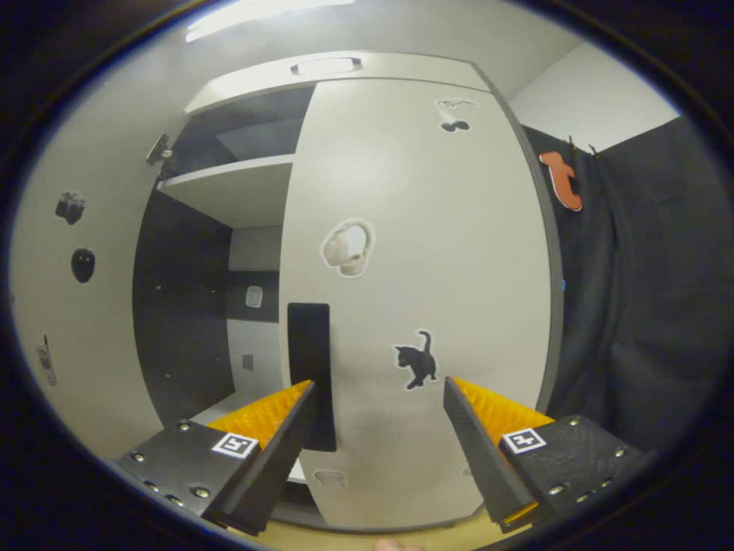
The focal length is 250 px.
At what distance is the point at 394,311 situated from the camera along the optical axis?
173 millimetres

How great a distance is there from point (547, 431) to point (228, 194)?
43.5 centimetres

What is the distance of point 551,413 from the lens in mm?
511

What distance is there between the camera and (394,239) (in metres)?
0.180

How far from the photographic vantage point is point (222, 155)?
38.5 centimetres

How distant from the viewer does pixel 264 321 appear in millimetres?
487

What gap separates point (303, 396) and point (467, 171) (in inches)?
9.25

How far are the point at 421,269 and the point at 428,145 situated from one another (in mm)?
135

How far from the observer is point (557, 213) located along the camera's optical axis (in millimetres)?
569

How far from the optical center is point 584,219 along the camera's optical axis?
57.1 centimetres

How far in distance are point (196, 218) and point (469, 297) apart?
440mm

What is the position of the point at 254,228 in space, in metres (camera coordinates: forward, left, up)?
(0.496, 0.248, 0.118)

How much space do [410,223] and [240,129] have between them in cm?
40.1

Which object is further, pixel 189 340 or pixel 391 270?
pixel 189 340

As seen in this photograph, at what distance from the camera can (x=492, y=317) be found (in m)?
0.175

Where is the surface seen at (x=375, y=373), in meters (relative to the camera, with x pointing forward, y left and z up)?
(0.166, -0.005, -0.080)

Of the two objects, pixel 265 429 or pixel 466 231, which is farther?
pixel 466 231

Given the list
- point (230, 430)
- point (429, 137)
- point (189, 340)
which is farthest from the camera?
point (189, 340)

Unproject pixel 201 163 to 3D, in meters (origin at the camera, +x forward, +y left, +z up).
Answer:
(0.321, 0.295, 0.225)

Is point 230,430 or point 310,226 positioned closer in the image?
point 230,430

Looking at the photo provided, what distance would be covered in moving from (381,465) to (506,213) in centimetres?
27.7

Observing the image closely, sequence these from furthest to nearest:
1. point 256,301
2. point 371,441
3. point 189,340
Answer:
point 256,301 > point 189,340 > point 371,441

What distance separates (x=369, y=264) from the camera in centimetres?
17.7
